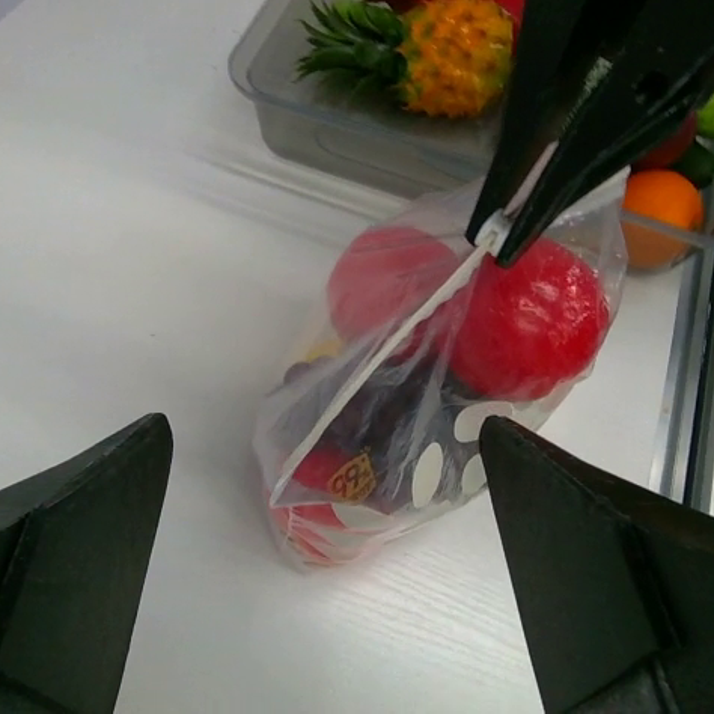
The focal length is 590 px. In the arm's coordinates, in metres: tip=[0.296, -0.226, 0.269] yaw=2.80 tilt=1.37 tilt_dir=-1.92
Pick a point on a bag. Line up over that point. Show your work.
Bag: pixel (428, 341)
Where the gripper would land: (305, 583)
Error right in the picture: about 0.045 m
Error up in the picture: about 0.073 m
Picture right, in the arm's axes = (cos(yaw), sin(yaw)) = (cos(2.80), sin(2.80)) = (-0.942, 0.335)
Picture up, in the arm's axes = (-sin(yaw), cos(yaw)) = (-0.335, -0.942)
Move = error right * picture right + error up * picture up = 0.045 * (-0.942, 0.335) + 0.073 * (-0.335, -0.942) = (-0.067, -0.054) m
Goal = tip + move = (0.296, -0.226) + (-0.067, -0.054) = (0.229, -0.280) m
Length of the move = sqrt((-0.067)^2 + (-0.054)^2) = 0.086 m
Lined up already (within 0.02 m)? 0.086 >= 0.02, so no
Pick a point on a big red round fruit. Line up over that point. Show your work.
Big red round fruit: pixel (532, 333)
Where the gripper would land: (305, 583)
Error right in the picture: about 0.089 m
Error up in the picture: about 0.076 m
Picture right, in the arm's axes = (cos(yaw), sin(yaw)) = (cos(2.80), sin(2.80)) = (-0.942, 0.335)
Picture up, in the arm's axes = (-sin(yaw), cos(yaw)) = (-0.335, -0.942)
Move = error right * picture right + error up * picture up = 0.089 * (-0.942, 0.335) + 0.076 * (-0.335, -0.942) = (-0.109, -0.042) m
Goal = tip + move = (0.296, -0.226) + (-0.109, -0.042) = (0.187, -0.268) m
Length of the move = sqrt((-0.109)^2 + (-0.042)^2) = 0.117 m
Lined up already (within 0.02 m)? 0.117 >= 0.02, so no
